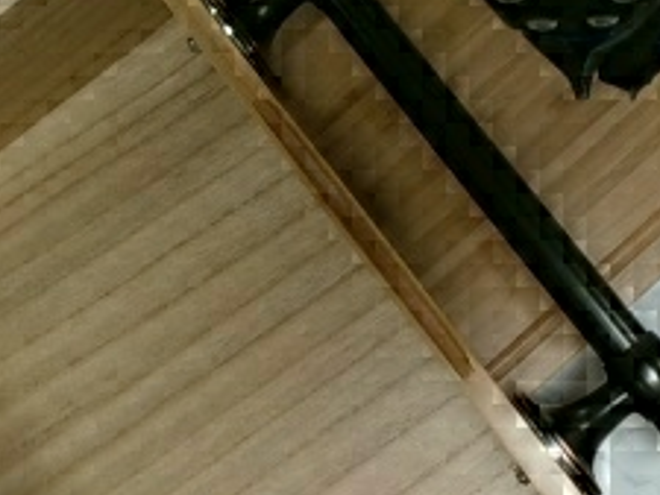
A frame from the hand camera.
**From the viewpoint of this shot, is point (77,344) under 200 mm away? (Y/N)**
N.

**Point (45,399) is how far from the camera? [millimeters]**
466 mm.

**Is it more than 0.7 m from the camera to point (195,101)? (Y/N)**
N.

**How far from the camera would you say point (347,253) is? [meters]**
0.444 m.

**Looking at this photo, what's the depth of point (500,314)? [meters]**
0.431 m.

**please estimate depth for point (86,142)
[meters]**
0.472 m.

